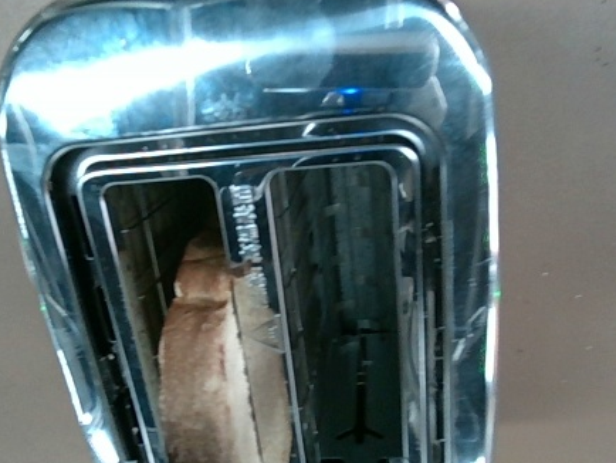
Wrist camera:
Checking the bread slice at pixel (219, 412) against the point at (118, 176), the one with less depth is the bread slice at pixel (219, 412).
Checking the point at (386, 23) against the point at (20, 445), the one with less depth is the point at (386, 23).
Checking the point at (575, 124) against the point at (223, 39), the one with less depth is the point at (223, 39).
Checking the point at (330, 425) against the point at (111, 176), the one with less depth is the point at (111, 176).
